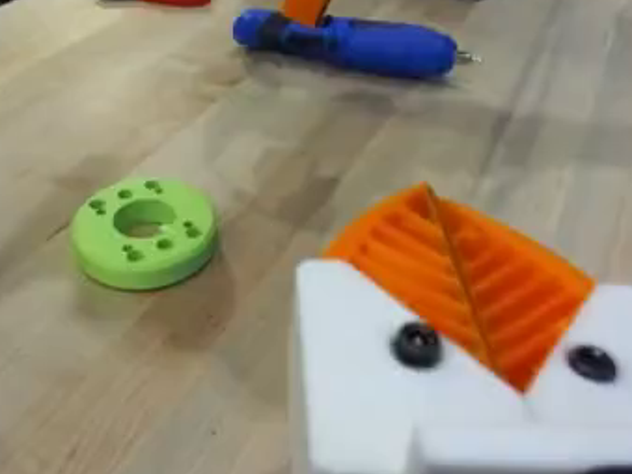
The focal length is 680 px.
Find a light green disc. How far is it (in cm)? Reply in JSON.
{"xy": [144, 223], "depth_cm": 43.8}
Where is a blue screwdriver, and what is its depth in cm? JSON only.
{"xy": [384, 49], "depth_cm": 59.7}
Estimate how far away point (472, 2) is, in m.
0.766
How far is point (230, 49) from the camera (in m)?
0.662
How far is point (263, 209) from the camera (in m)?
0.461
